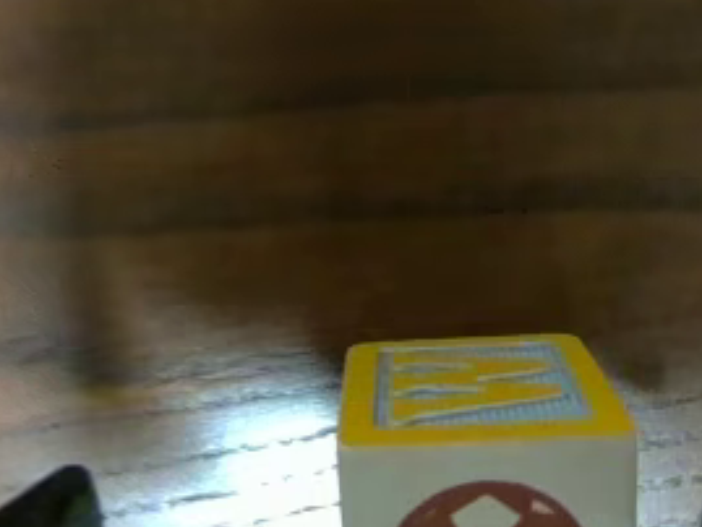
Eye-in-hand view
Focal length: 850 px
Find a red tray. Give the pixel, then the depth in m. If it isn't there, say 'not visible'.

not visible

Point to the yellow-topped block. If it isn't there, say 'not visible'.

[486, 520]

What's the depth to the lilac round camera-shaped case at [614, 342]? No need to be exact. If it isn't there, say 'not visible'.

not visible

